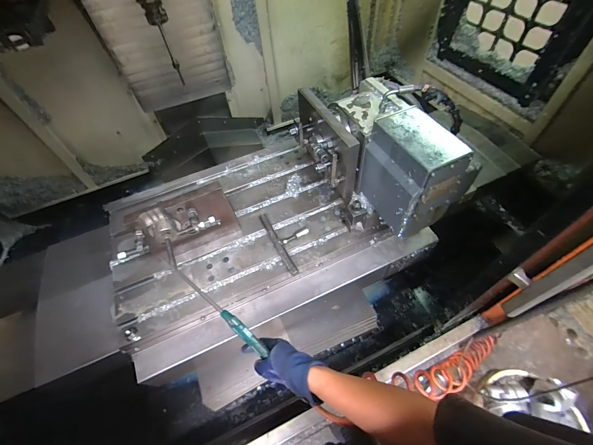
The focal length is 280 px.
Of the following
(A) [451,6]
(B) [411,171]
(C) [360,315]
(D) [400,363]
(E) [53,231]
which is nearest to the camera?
(B) [411,171]

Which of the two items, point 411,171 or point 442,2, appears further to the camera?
point 442,2

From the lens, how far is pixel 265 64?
1421 millimetres

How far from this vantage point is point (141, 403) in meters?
0.999

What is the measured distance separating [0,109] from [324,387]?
5.124ft

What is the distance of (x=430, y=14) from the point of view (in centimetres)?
133.8

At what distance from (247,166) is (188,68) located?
56.8 centimetres

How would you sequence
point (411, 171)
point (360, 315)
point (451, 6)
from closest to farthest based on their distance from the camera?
point (411, 171) → point (360, 315) → point (451, 6)

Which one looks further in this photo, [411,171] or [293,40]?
[293,40]

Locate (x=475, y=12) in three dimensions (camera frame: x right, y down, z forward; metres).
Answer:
(0.737, -0.866, 1.164)

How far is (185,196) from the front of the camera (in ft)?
2.413

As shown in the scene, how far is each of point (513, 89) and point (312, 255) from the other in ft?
3.668

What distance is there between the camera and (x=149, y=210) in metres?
0.721

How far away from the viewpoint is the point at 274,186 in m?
1.003

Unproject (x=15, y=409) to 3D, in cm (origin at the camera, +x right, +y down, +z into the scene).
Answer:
(-87.4, 58.1, 87.8)

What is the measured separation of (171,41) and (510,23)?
130.2 cm

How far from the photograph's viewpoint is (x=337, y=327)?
974 mm

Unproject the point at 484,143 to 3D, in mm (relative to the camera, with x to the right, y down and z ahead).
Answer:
(780, -326, 1173)

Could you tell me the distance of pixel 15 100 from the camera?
3.642 feet

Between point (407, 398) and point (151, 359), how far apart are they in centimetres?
66.3

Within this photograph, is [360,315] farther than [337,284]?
Yes

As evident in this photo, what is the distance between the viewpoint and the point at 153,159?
1.526 metres

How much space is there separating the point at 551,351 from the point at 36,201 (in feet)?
8.414
